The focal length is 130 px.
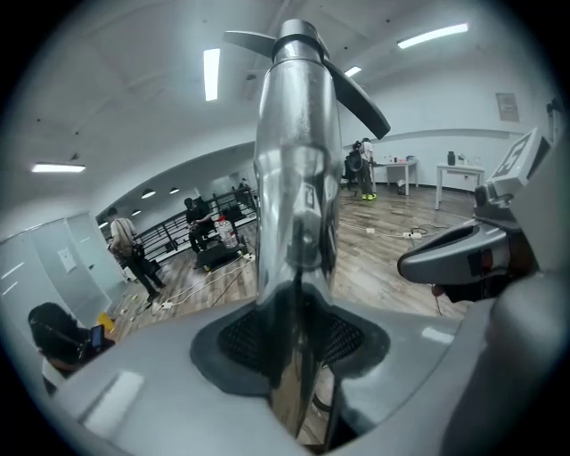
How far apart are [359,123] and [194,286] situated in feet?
18.370

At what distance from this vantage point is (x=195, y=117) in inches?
94.34

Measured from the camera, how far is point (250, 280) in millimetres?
1548

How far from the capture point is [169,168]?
2.540 meters

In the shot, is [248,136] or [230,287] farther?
[248,136]

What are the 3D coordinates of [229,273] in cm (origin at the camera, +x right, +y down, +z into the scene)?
(-79.7, 62.2, 176.7)

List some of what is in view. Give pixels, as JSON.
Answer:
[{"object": "upright metal wand", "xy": [294, 178]}]

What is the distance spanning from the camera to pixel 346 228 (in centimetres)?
199.7

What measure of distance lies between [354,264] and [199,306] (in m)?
1.817

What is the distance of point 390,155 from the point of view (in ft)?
9.684

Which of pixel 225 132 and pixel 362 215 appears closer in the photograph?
pixel 362 215

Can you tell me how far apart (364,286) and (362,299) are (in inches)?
5.62

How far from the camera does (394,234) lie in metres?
1.474

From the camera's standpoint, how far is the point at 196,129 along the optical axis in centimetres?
253.1

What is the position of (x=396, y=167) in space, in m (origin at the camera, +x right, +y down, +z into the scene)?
(3.151, -1.768, 2.989)

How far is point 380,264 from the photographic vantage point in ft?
3.846

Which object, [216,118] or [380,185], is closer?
[216,118]

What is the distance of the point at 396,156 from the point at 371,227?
285.9 cm
